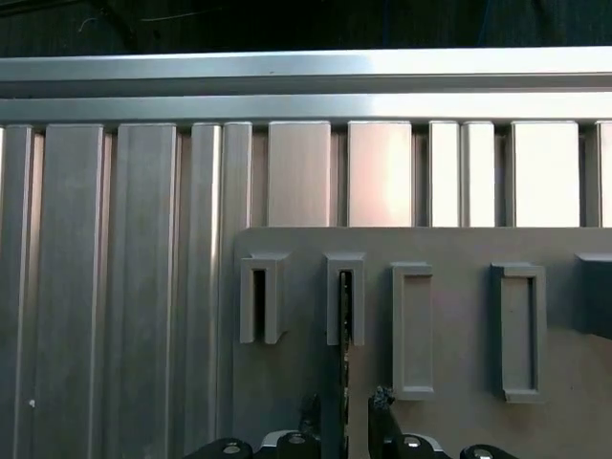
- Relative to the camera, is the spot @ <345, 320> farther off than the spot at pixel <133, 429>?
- No.
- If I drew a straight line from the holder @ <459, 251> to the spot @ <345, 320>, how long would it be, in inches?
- Roughly 2.5 in.
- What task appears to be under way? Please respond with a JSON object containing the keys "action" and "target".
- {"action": "inserting or removing a thin upright item", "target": "narrow raised slot"}
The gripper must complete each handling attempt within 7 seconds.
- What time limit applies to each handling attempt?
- 7 seconds
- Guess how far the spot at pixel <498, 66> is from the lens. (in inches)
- Roughly 7.3 in.
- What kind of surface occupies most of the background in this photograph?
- The background is mostly a ridged, shiny, silver-grey surface that appears metallic.
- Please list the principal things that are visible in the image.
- Gripper fingers, thin upright item, slotted grey plate, ridged panel
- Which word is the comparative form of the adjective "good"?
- The comparative form of "good" is "better".
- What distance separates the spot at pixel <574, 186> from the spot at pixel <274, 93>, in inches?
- Roughly 6.0 in.
